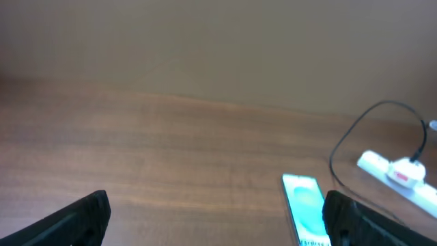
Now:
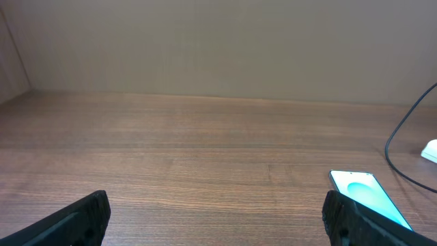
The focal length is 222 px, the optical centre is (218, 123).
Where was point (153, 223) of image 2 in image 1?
[124, 219]
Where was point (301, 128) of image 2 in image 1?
[263, 133]
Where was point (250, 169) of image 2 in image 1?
[214, 171]
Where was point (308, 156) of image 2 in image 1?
[266, 161]
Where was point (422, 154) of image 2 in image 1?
[357, 164]
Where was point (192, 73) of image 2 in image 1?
[168, 72]
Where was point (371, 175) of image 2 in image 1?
[314, 180]
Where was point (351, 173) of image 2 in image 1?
[298, 177]
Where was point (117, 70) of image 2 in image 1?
[91, 62]
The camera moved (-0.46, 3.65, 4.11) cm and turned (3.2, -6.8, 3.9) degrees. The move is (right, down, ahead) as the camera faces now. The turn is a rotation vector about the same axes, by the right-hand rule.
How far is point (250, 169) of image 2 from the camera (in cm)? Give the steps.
In image 1: (214, 171)
Lens distortion: small
Corrected for the turn = (214, 171) rotated by (-3.2, 6.8, -3.9) degrees = (244, 184)
Shift in y = 184 - 169 = 15 px
Pixels from centre = 184 - 123 = 61 px
Depth = (focal length * move down - pixels from centre * move ahead) / shift = (222 * 3.65 - 61 * 4.11) / 15 = (810.3 - 250.71) / 15 = 559.59 / 15 = 37.3 cm
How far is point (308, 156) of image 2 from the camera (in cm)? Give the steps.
In image 1: (266, 161)
Lens distortion: small
Corrected for the turn = (266, 161) rotated by (-3.2, 6.8, -3.9) degrees = (298, 171)
Shift in y = 171 - 156 = 15 px
Pixels from centre = 171 - 123 = 48 px
Depth = (focal length * move down - pixels from centre * move ahead) / shift = (222 * 3.65 - 48 * 4.11) / 15 = (810.3 - 197.28) / 15 = 613.02 / 15 = 40.9 cm
